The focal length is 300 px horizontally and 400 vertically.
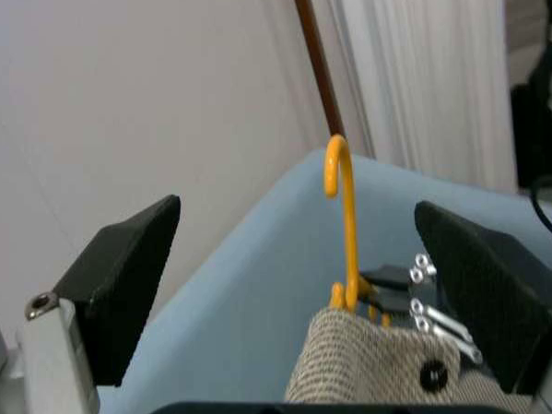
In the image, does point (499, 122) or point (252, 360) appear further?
point (499, 122)

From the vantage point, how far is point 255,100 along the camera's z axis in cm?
87.6

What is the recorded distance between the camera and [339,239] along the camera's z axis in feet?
2.847

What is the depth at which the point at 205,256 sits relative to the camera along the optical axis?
0.751 metres

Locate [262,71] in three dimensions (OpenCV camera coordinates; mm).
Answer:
(-43, -308, 902)

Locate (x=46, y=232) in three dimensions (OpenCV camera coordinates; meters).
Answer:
(-0.406, 0.034, 0.513)

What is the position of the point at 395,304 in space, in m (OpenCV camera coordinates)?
(0.122, 0.075, 0.303)

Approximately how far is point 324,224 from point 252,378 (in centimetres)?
36.2

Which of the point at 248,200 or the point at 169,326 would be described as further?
the point at 248,200

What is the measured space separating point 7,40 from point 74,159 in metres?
0.167

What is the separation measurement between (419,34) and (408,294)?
845 millimetres

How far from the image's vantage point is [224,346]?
0.607m

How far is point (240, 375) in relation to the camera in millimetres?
625

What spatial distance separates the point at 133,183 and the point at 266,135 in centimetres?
41.2

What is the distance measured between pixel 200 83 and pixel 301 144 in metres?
0.395

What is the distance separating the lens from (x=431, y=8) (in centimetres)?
88.7

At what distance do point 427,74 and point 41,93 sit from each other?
1.029 metres

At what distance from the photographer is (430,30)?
911 mm

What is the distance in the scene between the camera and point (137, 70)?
0.636 m

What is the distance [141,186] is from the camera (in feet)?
2.093

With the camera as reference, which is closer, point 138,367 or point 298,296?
point 138,367
